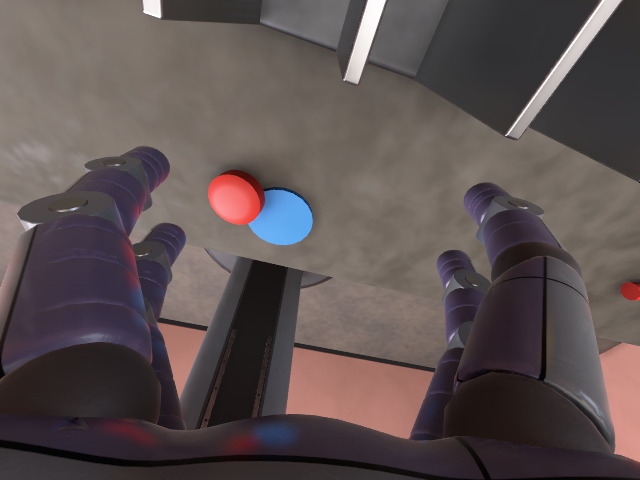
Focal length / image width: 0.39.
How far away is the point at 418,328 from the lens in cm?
169.7

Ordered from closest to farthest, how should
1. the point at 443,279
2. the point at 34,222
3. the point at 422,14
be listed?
the point at 34,222 < the point at 443,279 < the point at 422,14

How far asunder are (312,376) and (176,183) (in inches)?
69.75

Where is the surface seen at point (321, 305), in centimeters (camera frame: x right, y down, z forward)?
(0.9, 39.0, 158.4)

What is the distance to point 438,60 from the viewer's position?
0.161m

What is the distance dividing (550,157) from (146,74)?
0.346 metres

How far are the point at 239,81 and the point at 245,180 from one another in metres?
0.078

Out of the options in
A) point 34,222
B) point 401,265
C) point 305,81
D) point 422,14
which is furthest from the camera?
point 401,265

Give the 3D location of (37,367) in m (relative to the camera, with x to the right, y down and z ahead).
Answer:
(-0.040, 0.018, 0.038)

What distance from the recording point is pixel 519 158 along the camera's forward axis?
238 millimetres

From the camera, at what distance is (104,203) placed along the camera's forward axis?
0.078 metres

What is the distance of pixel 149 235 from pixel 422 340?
6.340ft

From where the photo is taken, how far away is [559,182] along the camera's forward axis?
25.1cm

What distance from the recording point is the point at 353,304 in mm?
1569

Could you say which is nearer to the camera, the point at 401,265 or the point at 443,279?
the point at 443,279

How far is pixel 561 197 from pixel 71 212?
1.178ft

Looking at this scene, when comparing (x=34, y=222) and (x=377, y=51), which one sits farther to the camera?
(x=377, y=51)

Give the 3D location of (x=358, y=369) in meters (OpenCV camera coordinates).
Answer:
(0.272, 0.915, 1.881)

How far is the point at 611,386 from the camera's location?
5.605 ft

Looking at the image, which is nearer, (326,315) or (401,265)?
(401,265)

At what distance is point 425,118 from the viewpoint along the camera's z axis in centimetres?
22.0

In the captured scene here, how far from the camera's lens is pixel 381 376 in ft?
6.198

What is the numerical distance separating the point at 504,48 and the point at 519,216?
2.61 inches
